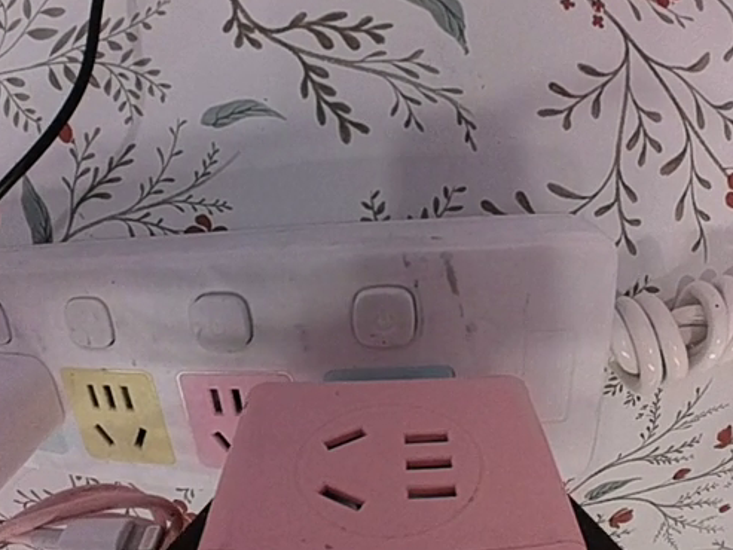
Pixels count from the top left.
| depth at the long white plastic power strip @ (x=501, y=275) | 4.7 inches |
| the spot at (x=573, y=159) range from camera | 5.5 inches |
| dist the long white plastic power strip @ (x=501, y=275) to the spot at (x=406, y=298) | 0.9 inches |
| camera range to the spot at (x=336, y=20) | 5.1 inches |
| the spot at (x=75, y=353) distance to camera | 5.2 inches |
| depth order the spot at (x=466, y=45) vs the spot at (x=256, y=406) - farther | the spot at (x=466, y=45) |
